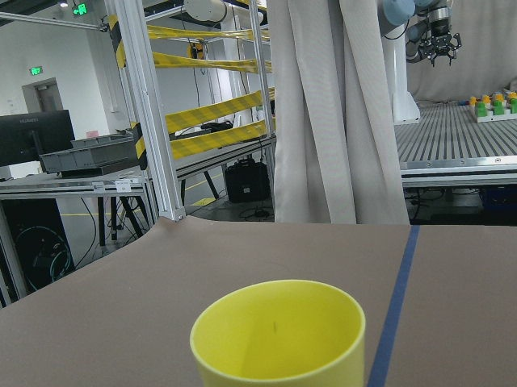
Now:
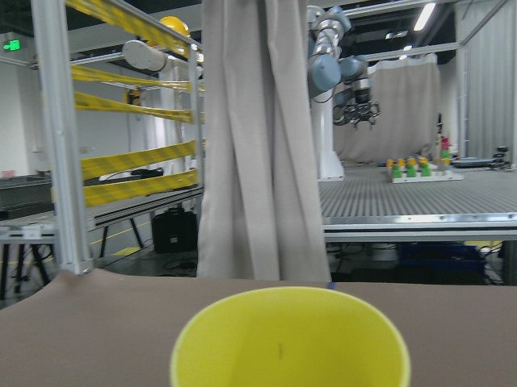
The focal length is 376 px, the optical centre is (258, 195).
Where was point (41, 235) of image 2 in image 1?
[131, 188]
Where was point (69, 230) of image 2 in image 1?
[162, 181]
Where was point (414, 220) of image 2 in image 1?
[502, 161]
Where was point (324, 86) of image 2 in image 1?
[397, 21]
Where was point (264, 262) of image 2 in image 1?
[339, 208]
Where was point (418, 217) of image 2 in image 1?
[508, 158]
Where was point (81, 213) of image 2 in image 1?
[171, 166]
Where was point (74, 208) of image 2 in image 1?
[165, 161]
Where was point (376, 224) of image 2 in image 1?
[460, 167]
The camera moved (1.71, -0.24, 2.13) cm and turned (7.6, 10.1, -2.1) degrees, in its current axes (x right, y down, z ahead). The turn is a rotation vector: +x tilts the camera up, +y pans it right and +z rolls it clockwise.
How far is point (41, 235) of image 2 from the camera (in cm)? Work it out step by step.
In image 1: (131, 188)
Lens distortion: small
Without the rotation = (131, 188) rotated by (-7.6, -10.1, 2.1) degrees = (50, 233)
Disparity in x = 50 − 41 = 9 px, too small to triangulate
Depth ≈ 134.0 cm
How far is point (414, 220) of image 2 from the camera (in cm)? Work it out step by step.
In image 1: (502, 161)
Lens distortion: small
Without the rotation = (502, 161) rotated by (-7.6, -10.1, 2.1) degrees = (416, 219)
Disparity in x = 416 − 414 = 2 px, too small to triangulate
Depth ≈ 103.1 cm
